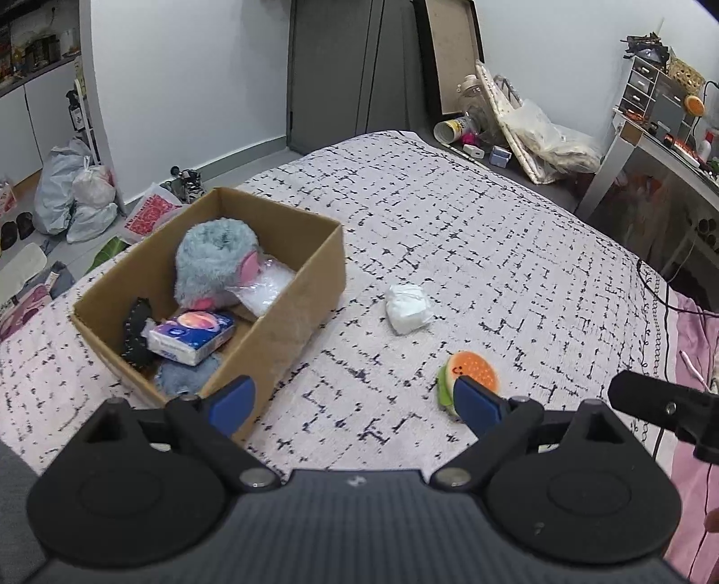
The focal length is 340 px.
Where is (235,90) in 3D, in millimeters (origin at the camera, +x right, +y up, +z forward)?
(-535, 927, 1206)

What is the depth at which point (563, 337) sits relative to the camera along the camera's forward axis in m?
0.323

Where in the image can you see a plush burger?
[474,373]

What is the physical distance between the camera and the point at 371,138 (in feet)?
2.110

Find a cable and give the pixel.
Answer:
(652, 288)

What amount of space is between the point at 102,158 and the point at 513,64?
159.0 centimetres

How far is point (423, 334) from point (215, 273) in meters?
0.203

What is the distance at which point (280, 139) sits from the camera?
1582 millimetres

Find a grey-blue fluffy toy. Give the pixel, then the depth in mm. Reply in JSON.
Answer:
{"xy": [216, 256], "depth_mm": 281}

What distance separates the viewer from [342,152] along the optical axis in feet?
1.914

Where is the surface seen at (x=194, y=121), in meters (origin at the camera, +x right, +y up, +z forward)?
(-0.683, 0.751, 1.151)

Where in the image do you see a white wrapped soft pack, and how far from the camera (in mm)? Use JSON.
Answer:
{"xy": [407, 308], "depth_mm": 310}

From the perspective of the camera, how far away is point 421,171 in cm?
56.2

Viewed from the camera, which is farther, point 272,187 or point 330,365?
point 272,187

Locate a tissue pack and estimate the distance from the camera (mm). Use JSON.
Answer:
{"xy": [191, 337], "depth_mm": 248}

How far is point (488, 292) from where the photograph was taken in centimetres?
36.9

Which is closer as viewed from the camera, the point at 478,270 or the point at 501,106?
the point at 478,270

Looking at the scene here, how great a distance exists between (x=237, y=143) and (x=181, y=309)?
4.508 ft

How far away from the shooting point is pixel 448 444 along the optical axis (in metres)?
0.240

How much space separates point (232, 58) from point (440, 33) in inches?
36.65

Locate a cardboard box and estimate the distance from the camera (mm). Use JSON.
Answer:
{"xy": [310, 288], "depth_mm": 258}

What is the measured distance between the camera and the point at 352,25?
40.01 inches

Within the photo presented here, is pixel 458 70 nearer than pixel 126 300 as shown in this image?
No
